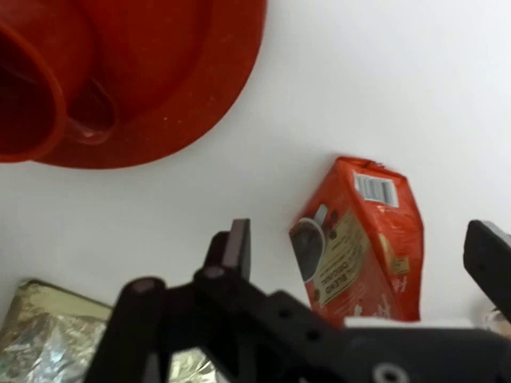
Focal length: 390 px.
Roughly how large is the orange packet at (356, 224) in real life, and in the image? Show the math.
Actual size ≈ 12.4 cm
Edge pixels: (356, 158), (356, 315)
Apparent size = 315 - 158 = 157 px
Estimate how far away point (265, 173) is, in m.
0.33
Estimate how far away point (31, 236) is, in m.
0.37
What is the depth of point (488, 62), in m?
0.28
